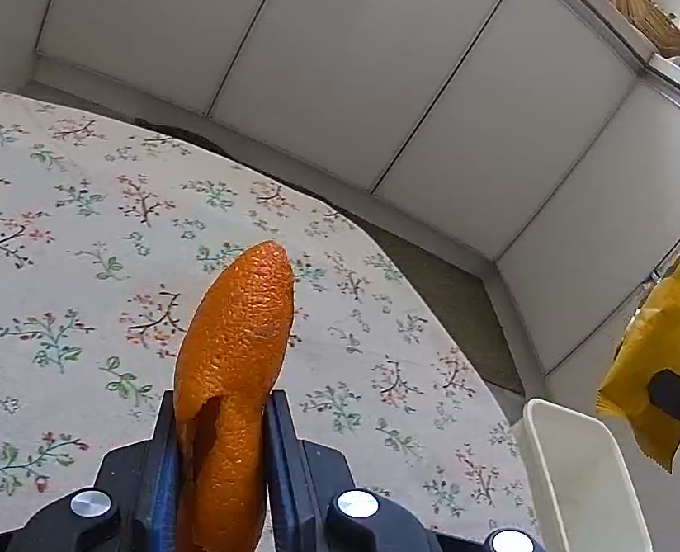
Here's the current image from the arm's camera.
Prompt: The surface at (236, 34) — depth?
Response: Close to 89.0 centimeters.

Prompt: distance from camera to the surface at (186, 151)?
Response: Roughly 46.6 centimeters from the viewpoint.

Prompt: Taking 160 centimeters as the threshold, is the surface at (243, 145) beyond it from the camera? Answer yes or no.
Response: No.

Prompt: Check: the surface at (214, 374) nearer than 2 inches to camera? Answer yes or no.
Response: No.

